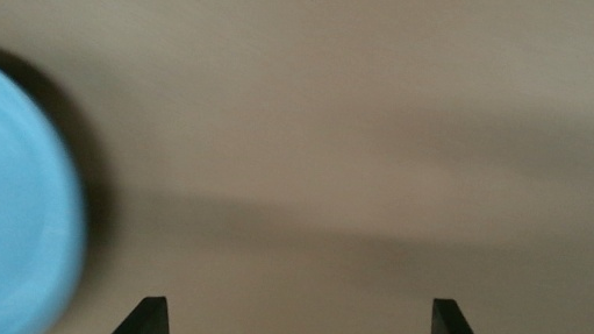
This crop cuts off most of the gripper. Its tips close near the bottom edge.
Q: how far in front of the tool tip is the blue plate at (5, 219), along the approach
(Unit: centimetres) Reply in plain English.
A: Around 11.2 cm forward.
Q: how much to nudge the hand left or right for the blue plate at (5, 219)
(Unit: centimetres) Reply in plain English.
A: About 18.9 cm left.
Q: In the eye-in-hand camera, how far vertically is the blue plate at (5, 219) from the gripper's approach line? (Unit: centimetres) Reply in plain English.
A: Around 1.2 cm up, I think.
